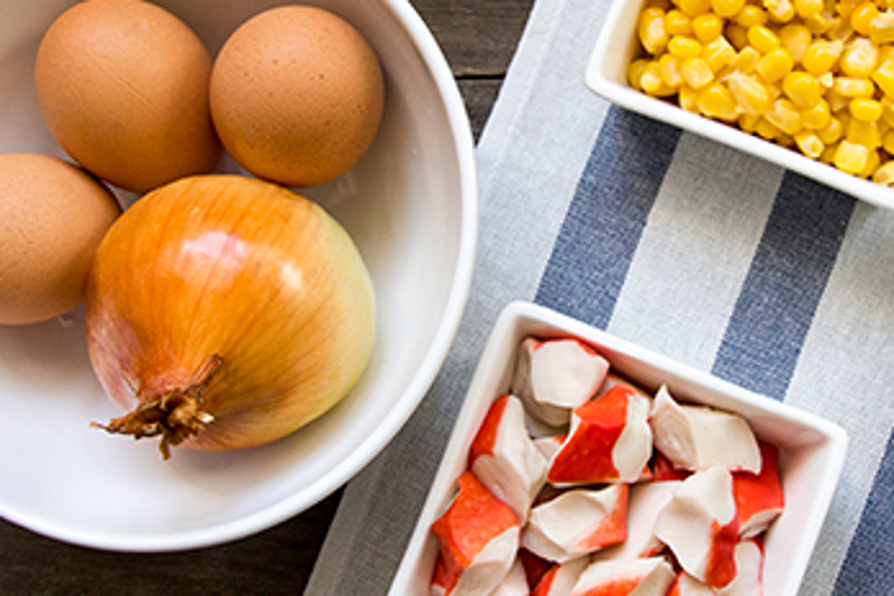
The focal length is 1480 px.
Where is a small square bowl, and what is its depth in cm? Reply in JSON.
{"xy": [782, 551], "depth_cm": 48.5}
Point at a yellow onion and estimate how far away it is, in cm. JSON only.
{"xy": [227, 314], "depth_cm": 40.9}
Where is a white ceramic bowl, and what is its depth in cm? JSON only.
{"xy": [42, 366], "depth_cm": 46.3}
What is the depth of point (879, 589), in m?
0.52
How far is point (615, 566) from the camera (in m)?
0.47
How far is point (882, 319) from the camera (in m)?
0.53
